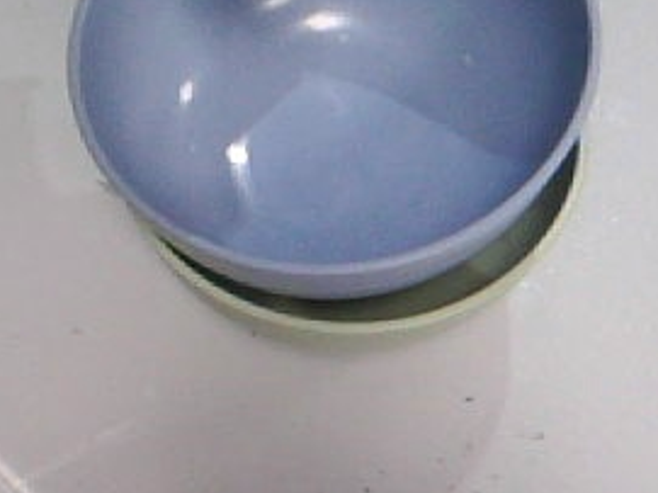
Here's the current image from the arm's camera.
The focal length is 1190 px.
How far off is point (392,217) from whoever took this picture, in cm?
The camera is 37 centimetres from point (392,217).

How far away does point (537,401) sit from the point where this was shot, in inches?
It's roughly 14 inches from the lens.

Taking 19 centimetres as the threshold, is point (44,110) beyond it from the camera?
Yes

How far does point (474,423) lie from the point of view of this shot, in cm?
Somewhere near 36 centimetres.

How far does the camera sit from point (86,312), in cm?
Roughly 38 centimetres.

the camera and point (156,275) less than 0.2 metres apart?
No

